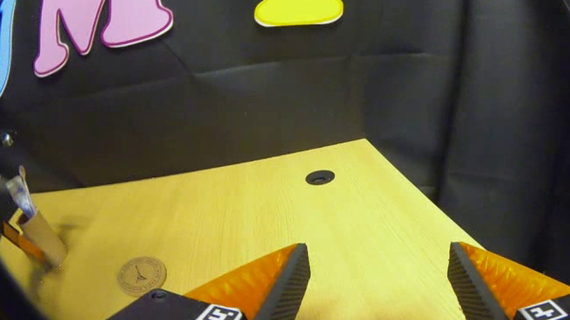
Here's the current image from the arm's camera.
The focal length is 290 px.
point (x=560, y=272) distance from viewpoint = 0.348 m
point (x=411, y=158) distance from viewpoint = 0.625 m
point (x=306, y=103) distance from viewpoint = 0.547 m
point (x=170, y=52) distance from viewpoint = 0.458 m
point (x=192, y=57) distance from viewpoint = 0.471 m
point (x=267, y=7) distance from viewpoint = 0.434 m
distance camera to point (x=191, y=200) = 0.486 m
